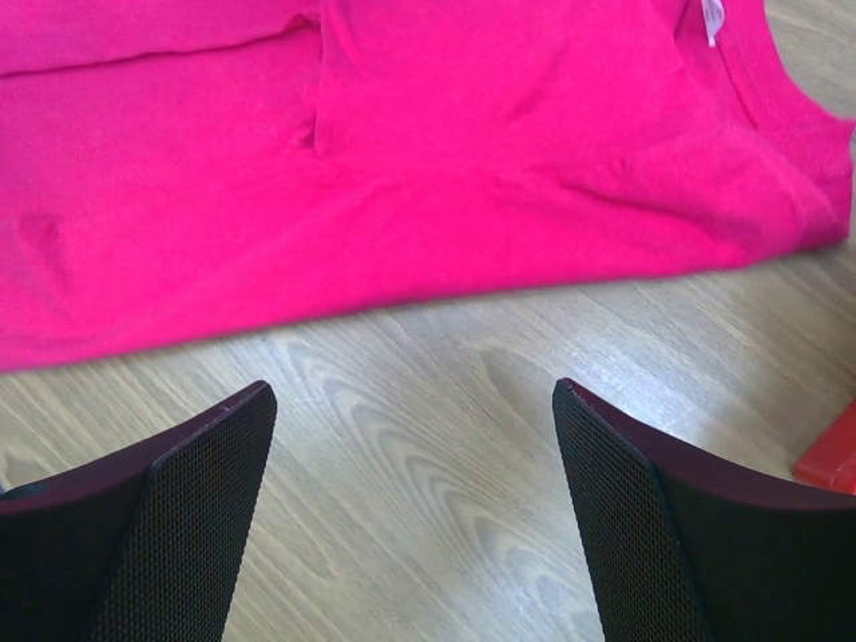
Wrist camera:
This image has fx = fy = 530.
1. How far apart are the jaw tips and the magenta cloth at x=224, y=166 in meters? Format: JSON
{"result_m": 0.226}
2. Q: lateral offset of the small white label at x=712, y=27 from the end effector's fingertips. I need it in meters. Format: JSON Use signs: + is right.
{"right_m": 0.150}
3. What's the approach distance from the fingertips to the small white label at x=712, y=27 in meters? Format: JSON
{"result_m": 0.202}
